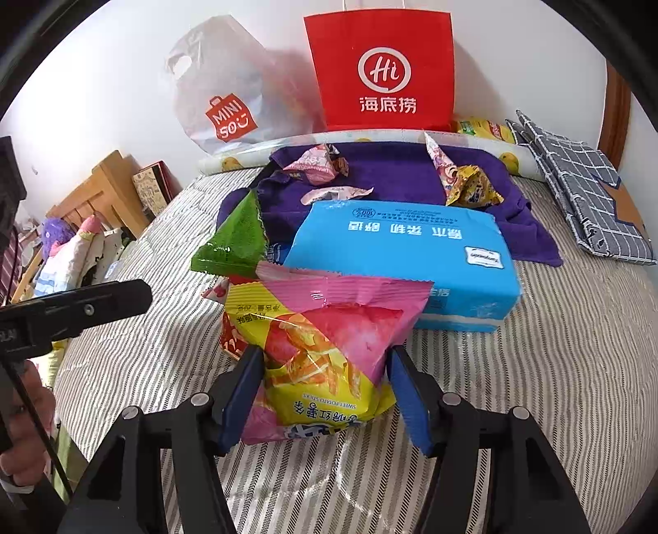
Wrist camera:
30 centimetres — is the spot at pixel (x=156, y=327) closer than that to the camera? -> yes
For this photo, is the spot at pixel (x=347, y=202) or the spot at pixel (x=434, y=179) closer to the camera? -> the spot at pixel (x=347, y=202)
Checking: how far is the spot at pixel (x=288, y=74) from my camera right now, in cm? No need to be exact. Write numbers in words. -> thirty-six centimetres
distance from the spot at pixel (x=343, y=196) to the spot at pixel (x=327, y=102), in cm? No need to be exact. Write numbers in words. -> twenty-four centimetres
How far does the spot at pixel (x=388, y=217) lie from the point of view of this shot, in cm? No need to be exact. Write numbers in words. -> seventeen centimetres
From the camera, how far is the spot at pixel (x=343, y=196), in cm? No need to be exact. Write numbers in words. -> twenty-seven centimetres
